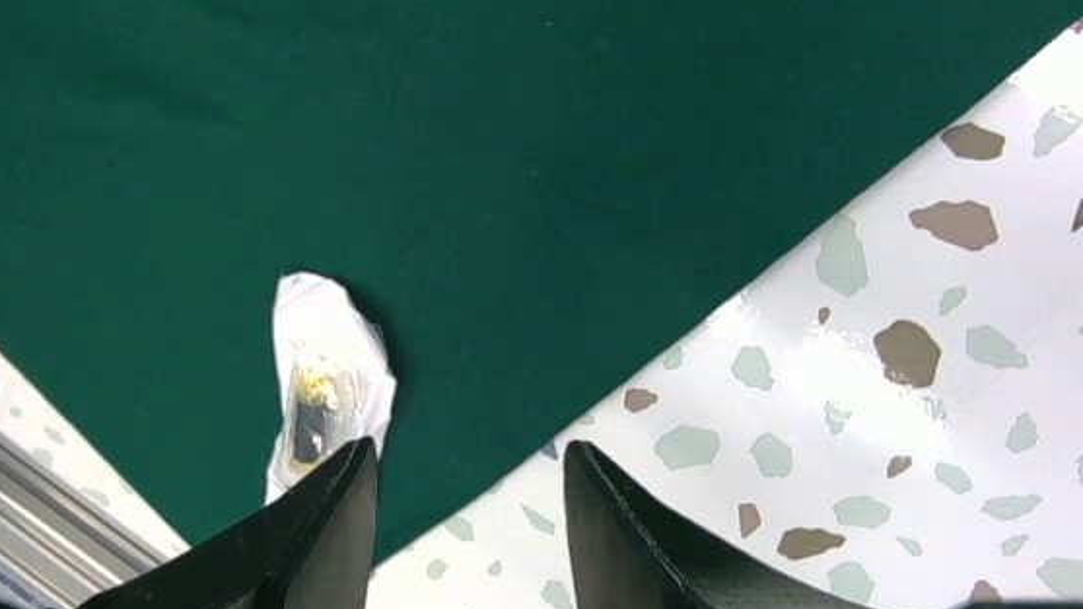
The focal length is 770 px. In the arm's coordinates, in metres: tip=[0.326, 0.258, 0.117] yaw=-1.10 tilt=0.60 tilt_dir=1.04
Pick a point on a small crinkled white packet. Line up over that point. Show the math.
Small crinkled white packet: at (337, 384)
Where the gripper would land: (587, 308)
Gap right in the picture ≈ -0.089 m
Gap up in the picture ≈ -0.038 m
Picture right, in the arm's axes = (cos(yaw), sin(yaw)) = (cos(-1.10), sin(-1.10)) = (0.454, -0.891)
Picture up, in the arm's axes = (-sin(yaw), cos(yaw)) = (0.891, 0.454)
Move = gap right × picture right + gap up × picture up = -0.089 × (0.454, -0.891) + (-0.038) × (0.891, 0.454) = (-0.074, 0.062) m
Goal = tip + move = (0.326, 0.258) + (-0.074, 0.062) = (0.252, 0.320) m
Length of the move = √((-0.074)² + 0.062²) = 0.097 m
Lined up before moving (within 0.02 m)? 0.097 ≥ 0.02, so no
